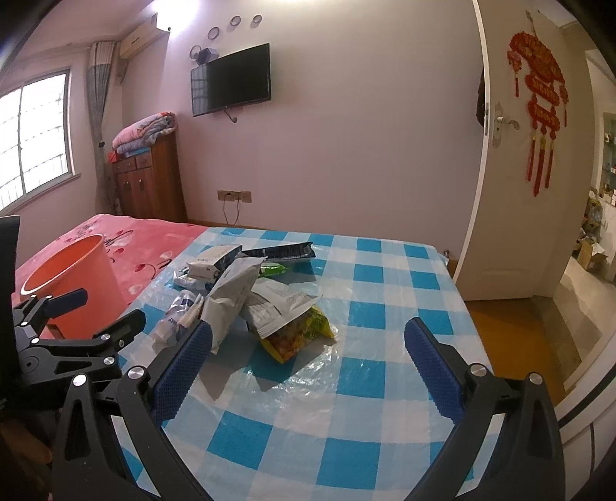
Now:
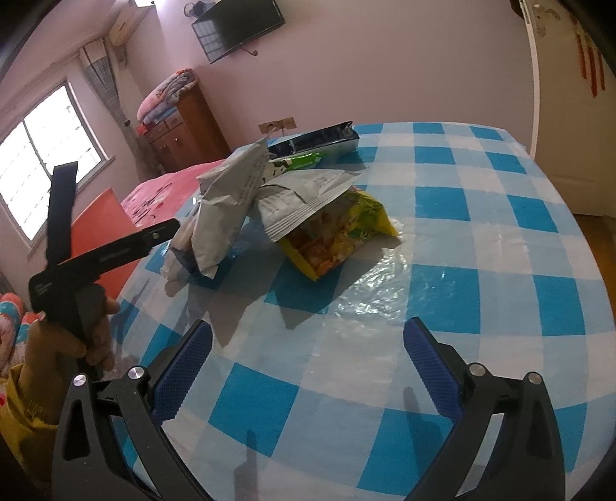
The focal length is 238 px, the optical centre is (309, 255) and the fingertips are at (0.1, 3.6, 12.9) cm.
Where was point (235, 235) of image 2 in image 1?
[230, 327]
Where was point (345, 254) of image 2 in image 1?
[300, 347]
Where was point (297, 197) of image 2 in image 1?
[276, 310]
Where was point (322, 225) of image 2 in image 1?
[287, 328]
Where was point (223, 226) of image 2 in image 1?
[223, 321]
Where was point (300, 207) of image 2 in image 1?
[277, 317]
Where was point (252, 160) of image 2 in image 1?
[247, 276]
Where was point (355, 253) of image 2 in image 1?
[305, 347]
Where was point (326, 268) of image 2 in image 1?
[289, 356]
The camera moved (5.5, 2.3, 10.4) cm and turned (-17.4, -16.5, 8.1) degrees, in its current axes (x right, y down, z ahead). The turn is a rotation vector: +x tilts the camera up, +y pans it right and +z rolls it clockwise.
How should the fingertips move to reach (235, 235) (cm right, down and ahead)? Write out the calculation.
Match in image 1: (230, 327)
Lens distortion: small
Corrected for the turn = (230, 327) rotated by (17.4, 16.5, -8.1) degrees = (308, 256)
Parallax in x = 308 − 235 = 73 px
Pixels from centre = 308 − 309 = -1 px
Depth = (focal length × move right − pixels from centre × move ahead) ÷ parallax = (238 × 5.5 − (-1) × 10.4) ÷ 73 = (1309 − (-10.4)) ÷ 73 = 1319.4 ÷ 73 = 18.1 cm
Right of the camera ≈ -5.9 cm
Down from the camera ≈ -1.6 cm
From the fingertips = (right, down, depth) − fingertips = (-5.9, -1.6, 18.1) − (0.1, 3.6, 12.9) = (-6.0, -5.2, 5.2) cm
Would the fingertips close on that exact spot? no
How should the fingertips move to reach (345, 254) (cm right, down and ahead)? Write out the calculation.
Match in image 1: (300, 347)
Lens distortion: small
Corrected for the turn = (300, 347) rotated by (17.4, 16.5, -8.1) degrees = (376, 268)
Parallax in x = 376 − 345 = 31 px
Pixels from centre = 376 − 309 = 67 px
Depth = (focal length × move right − pixels from centre × move ahead) ÷ parallax = (238 × 5.5 − 67 × 10.4) ÷ 31 = (1309 − 696.8) ÷ 31 = 612.2 ÷ 31 = 19.7 cm
Right of the camera = (x − centre x) × depth ÷ focal length = (345 − 309) × 19.7 ÷ 238 = 3.0 cm
Down from the camera = (y − centre y) × depth ÷ focal length = (254 − 255) × 19.7 ÷ 238 = -0.1 cm
From the fingertips = (right, down, depth) − fingertips = (3.0, -0.1, 19.7) − (0.1, 3.6, 12.9) = (2.9, -3.7, 6.8) cm
Would the fingertips close on that exact spot? no
